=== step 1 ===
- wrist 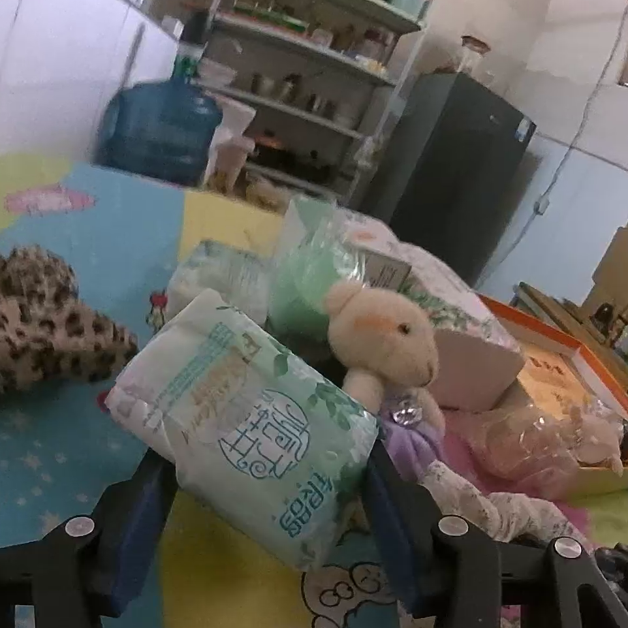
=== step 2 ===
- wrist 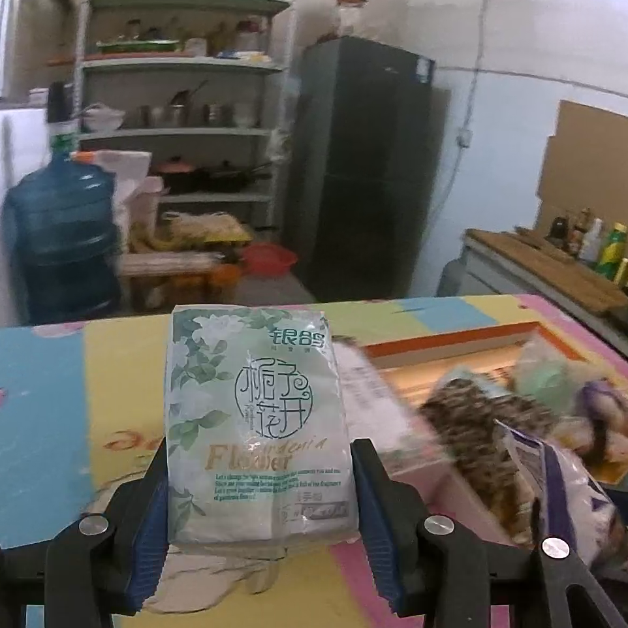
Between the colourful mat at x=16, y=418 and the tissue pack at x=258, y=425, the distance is twenty-seven centimetres.
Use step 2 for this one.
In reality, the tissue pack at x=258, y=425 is five centimetres wide.
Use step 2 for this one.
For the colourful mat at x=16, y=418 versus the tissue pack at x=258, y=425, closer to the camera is the tissue pack.
